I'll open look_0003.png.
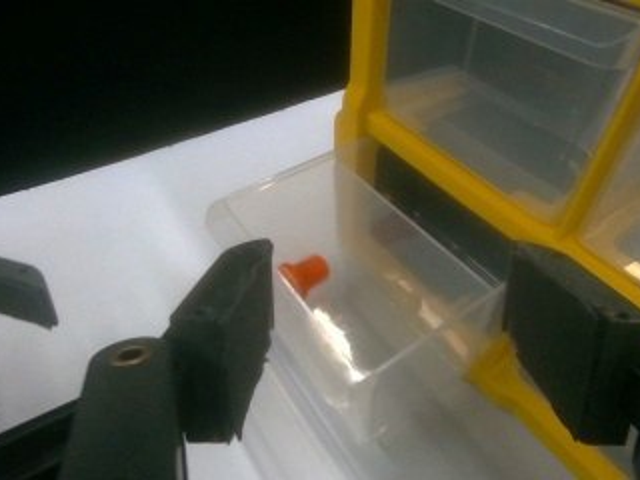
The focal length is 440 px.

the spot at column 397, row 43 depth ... 21 cm
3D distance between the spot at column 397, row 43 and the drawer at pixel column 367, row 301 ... 15 cm
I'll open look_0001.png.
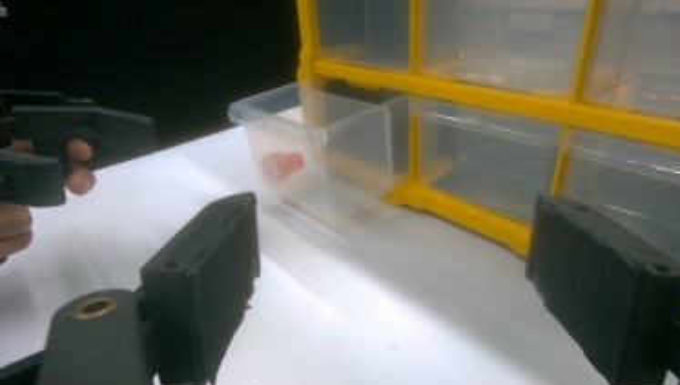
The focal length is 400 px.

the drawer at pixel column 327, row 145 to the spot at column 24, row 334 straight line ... 24 cm
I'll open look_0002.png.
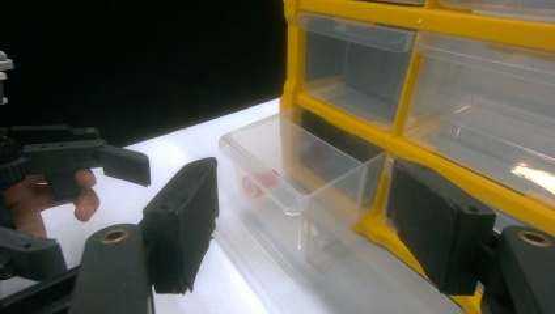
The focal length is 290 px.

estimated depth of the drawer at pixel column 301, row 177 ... 33 cm
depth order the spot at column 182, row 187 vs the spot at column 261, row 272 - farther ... the spot at column 261, row 272
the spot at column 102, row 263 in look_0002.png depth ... 5 cm
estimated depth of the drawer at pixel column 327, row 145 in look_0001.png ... 28 cm
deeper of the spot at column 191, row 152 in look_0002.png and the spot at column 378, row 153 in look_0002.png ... the spot at column 191, row 152 in look_0002.png
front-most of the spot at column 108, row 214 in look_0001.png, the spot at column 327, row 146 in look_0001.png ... the spot at column 327, row 146 in look_0001.png
